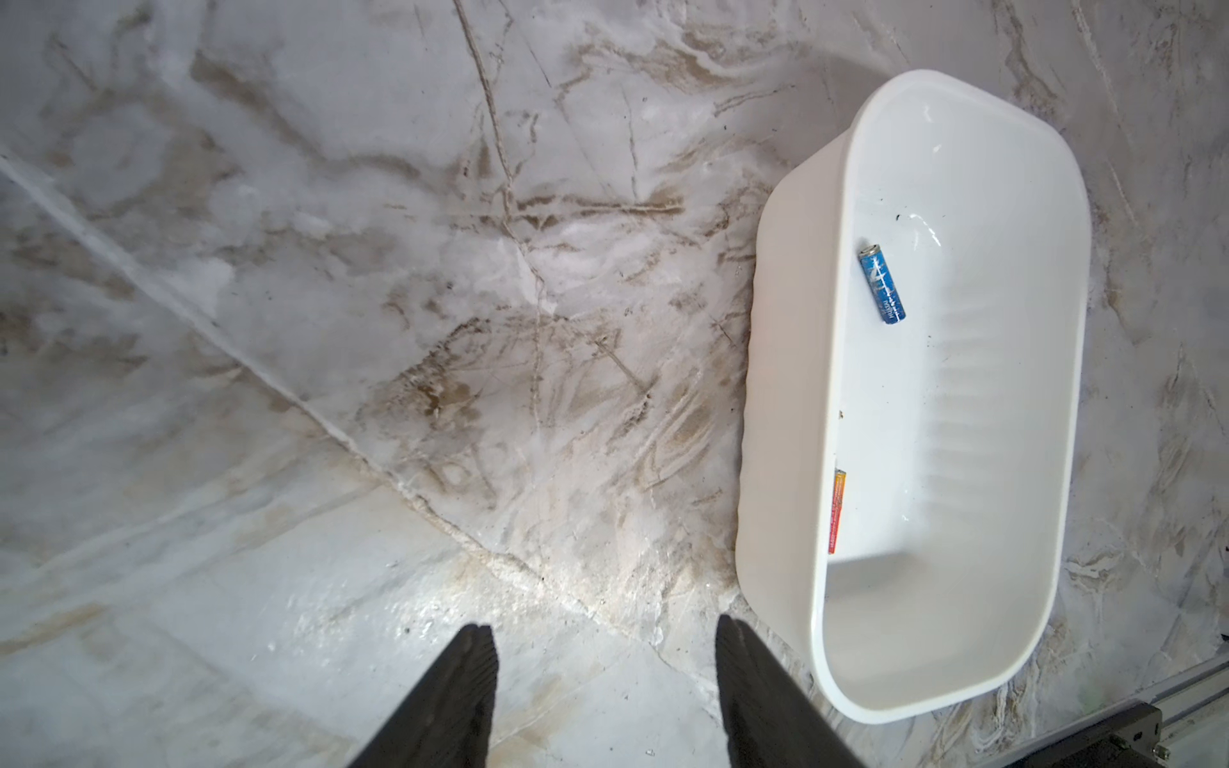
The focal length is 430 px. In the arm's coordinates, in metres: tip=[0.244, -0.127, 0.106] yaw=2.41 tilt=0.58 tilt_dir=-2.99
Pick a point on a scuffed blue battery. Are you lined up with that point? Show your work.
Scuffed blue battery: pixel (872, 262)
Going straight down, the gripper lands at: (521, 519)
Error right in the picture ≈ 0.192 m
Error up in the picture ≈ 0.117 m
Picture right, in the arm's axes = (cos(yaw), sin(yaw)) = (cos(2.41), sin(2.41)) = (-0.744, 0.668)
Picture up, in the arm's axes = (-sin(yaw), cos(yaw)) = (-0.668, -0.744)
Move = error right * picture right + error up * picture up = 0.192 * (-0.744, 0.668) + 0.117 * (-0.668, -0.744) = (-0.221, 0.041) m
Goal = tip + move = (0.244, -0.127) + (-0.221, 0.041) = (0.023, -0.086) m
Distance to move = sqrt((-0.221)^2 + 0.041^2) = 0.225 m
Lined up (within 0.02 m)? 0.225 >= 0.02, so no
